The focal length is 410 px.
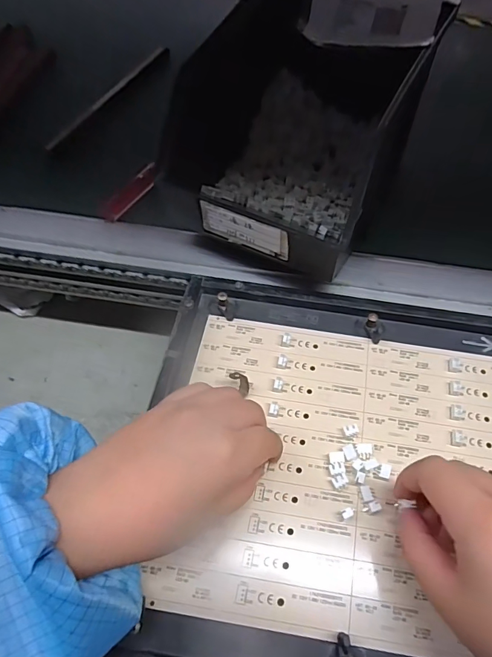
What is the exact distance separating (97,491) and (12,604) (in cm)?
5.3

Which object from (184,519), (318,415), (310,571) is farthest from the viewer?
(318,415)

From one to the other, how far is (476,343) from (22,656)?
1.128 feet

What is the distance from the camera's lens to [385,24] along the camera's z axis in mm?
342

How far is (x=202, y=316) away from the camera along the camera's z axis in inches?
13.33

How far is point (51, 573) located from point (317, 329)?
0.244 metres

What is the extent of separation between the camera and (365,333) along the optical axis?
326 millimetres

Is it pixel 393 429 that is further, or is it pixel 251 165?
pixel 251 165

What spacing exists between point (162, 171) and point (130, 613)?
0.936 feet

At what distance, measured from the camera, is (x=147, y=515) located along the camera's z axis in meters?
0.184

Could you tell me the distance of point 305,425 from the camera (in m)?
0.284

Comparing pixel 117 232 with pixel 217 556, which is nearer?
pixel 217 556

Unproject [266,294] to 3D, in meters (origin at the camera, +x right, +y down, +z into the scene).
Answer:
(0.018, -0.025, 0.342)

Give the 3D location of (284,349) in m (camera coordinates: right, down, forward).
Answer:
(0.031, 0.018, 0.320)

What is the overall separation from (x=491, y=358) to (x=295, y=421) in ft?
0.544

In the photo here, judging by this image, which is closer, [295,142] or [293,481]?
[293,481]

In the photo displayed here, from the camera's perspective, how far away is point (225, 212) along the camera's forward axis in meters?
0.313

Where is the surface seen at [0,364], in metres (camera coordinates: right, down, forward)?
(-0.251, 0.041, 0.440)

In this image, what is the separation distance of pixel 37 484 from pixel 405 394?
0.793 feet

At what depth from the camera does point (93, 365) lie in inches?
17.06

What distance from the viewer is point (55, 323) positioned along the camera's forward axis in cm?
46.6

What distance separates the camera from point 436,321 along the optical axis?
315 mm

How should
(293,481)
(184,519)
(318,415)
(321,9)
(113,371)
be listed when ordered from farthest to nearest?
(113,371)
(321,9)
(318,415)
(293,481)
(184,519)
